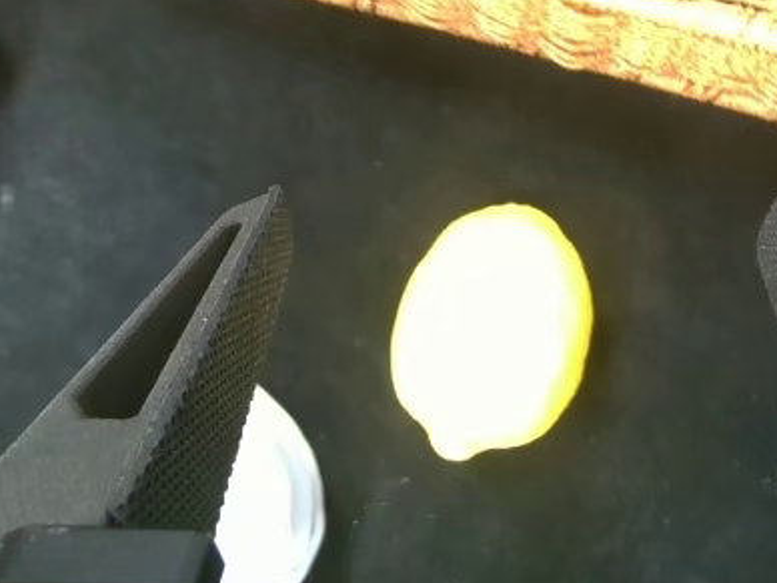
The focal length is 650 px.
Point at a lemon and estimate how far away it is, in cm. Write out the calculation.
Position in the image: (491, 331)
Edges: (460, 219), (520, 443)
Span in pixels = √((520 - 460)² + (443 - 219)²) = 232 px
Actual span ≈ 7.6 cm
Distance = focal length × actual span / span in pixels = 650 × 7.6 / 232 = 21.3 cm
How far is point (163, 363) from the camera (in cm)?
9.0
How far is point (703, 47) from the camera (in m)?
0.208
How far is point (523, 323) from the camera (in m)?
0.210
